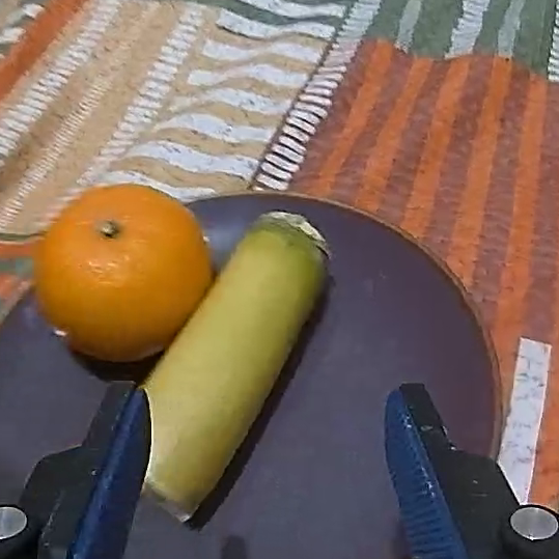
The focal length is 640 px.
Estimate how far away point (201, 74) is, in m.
0.37
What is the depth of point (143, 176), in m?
0.31
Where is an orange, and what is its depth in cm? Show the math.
Location: (122, 268)
Edges: (66, 340), (174, 201)
Size in pixels = sqrt((174 - 66)^2 + (340 - 201)^2) = 176 px
Actual size ≈ 6.4 cm
Depth = focal length * actual size / size in pixels = 640 * 6.4 / 176 = 23.3 cm
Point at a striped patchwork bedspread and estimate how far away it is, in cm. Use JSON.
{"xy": [537, 66], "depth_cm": 33.4}
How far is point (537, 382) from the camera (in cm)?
21.0
